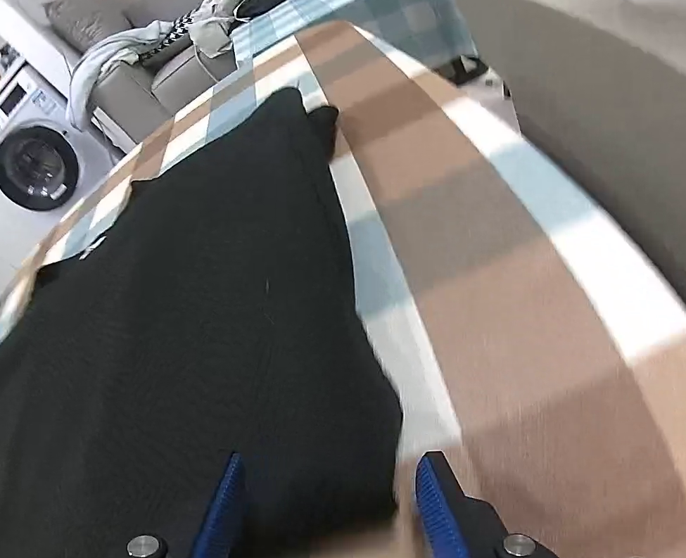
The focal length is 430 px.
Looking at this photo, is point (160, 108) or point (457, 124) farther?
point (160, 108)

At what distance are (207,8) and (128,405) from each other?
5.715ft

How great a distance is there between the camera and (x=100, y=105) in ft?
5.311

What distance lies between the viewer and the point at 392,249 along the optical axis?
209 mm

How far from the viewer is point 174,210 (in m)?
0.313

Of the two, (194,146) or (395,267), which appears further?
(194,146)

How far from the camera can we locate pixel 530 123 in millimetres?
334

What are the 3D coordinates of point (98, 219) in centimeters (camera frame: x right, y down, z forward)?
(-31.8, -9.2, 50.1)

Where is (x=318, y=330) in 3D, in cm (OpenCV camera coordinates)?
(-1.1, 2.2, 18.6)

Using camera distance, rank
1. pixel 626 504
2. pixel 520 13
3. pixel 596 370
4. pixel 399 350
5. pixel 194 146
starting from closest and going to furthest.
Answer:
pixel 626 504 → pixel 596 370 → pixel 399 350 → pixel 520 13 → pixel 194 146

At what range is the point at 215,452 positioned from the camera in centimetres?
17.2

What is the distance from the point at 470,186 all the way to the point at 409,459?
13.6cm

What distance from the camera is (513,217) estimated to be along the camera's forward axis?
186 mm

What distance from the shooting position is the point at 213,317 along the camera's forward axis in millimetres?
220

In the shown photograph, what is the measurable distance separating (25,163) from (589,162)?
2.664m

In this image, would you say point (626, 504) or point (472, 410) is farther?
point (472, 410)

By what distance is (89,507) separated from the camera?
0.615 feet

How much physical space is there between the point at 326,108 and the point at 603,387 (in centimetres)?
26.3

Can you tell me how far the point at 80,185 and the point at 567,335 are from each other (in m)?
2.559

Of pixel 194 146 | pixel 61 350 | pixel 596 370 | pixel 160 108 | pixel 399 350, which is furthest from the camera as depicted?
pixel 160 108

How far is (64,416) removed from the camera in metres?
0.248

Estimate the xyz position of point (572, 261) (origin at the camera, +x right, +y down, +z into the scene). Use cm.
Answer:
(9.3, -1.1, 15.9)

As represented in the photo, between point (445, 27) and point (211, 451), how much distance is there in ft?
3.734
